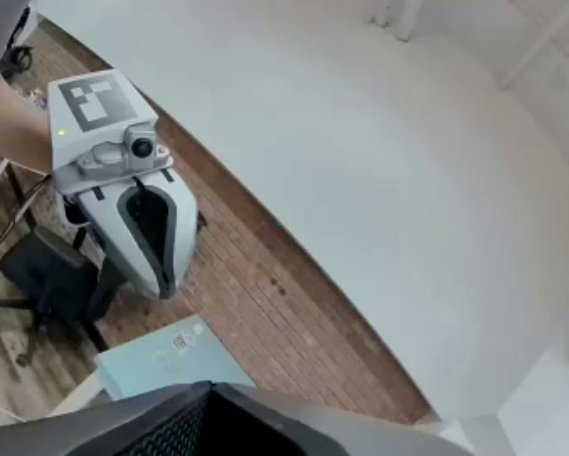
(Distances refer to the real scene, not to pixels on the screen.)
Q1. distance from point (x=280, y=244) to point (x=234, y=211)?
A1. Approximately 31.6 centimetres.

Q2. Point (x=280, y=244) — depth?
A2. Approximately 137.7 centimetres.

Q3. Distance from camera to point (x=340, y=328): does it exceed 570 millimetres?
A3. Yes.

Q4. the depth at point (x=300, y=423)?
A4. Approximately 7.5 centimetres.

